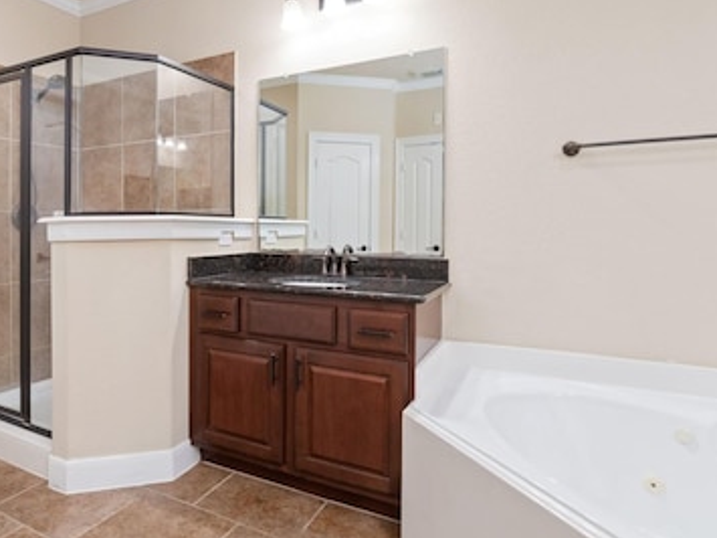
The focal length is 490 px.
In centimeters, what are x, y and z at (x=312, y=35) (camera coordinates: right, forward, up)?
(-26, 250, 124)

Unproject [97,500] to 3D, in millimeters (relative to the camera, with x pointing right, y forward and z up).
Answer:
(-1084, 1904, -952)

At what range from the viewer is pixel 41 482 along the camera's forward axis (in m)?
1.99

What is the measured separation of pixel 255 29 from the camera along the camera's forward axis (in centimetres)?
257

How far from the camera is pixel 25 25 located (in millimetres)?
2624

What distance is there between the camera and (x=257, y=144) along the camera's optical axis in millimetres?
2646

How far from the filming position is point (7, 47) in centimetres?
252

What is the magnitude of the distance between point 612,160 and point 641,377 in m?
0.82

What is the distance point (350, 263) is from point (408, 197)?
444 millimetres

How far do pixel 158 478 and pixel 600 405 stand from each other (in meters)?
1.77

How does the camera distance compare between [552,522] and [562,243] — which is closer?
[552,522]

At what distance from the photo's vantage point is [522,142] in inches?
88.5

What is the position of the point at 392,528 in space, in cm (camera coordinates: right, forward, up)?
(9, 199, -96)

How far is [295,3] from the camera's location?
7.90 ft

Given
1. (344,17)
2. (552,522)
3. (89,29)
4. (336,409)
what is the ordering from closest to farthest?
(552,522) < (336,409) < (344,17) < (89,29)

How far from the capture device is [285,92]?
2571mm

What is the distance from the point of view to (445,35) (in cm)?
231

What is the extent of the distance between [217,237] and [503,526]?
5.40 feet

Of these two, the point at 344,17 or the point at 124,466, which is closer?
the point at 124,466

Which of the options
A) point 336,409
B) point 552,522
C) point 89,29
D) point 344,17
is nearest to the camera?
point 552,522

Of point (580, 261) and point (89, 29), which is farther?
point (89, 29)

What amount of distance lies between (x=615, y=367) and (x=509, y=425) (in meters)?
0.51

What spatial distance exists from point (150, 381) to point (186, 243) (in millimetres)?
640
